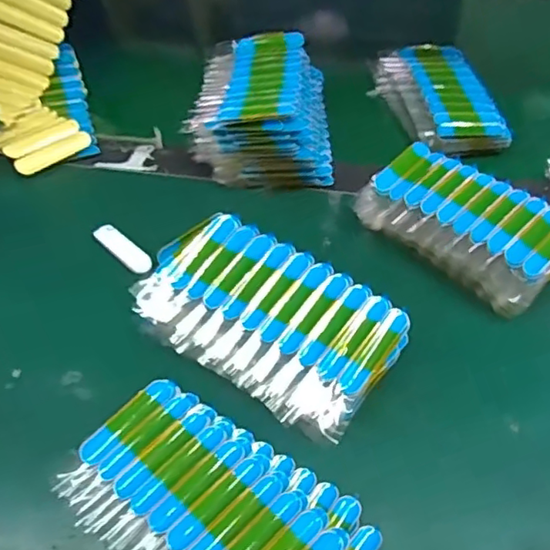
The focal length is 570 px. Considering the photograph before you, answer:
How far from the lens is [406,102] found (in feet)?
1.831

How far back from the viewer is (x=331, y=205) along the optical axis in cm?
48.3

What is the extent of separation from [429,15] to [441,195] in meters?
1.587

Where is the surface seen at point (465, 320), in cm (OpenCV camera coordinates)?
(13.7, 3.2, 38.9)

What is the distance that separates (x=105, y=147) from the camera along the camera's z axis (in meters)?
0.551

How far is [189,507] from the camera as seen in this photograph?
307mm

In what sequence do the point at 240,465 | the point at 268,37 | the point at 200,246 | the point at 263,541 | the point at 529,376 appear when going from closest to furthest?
the point at 263,541
the point at 240,465
the point at 529,376
the point at 200,246
the point at 268,37

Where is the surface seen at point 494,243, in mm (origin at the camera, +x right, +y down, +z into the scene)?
(156, -22, 385)

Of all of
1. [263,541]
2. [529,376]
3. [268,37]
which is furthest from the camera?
[268,37]

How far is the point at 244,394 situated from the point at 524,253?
0.697ft

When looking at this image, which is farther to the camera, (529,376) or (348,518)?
(529,376)

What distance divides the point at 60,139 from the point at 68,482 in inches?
12.08

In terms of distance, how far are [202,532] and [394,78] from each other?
1.517 feet

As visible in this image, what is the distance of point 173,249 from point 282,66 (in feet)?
0.689

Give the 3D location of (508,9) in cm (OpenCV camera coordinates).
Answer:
(82.3, -92.0, 200.0)

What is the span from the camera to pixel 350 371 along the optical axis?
0.331 meters

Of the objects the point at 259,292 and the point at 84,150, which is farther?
the point at 84,150

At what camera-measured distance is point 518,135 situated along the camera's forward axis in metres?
1.921

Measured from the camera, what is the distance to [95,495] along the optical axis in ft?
1.059

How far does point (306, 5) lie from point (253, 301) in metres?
0.954

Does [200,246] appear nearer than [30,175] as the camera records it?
Yes

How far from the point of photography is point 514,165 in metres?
1.955

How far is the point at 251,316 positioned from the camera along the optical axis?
1.196ft
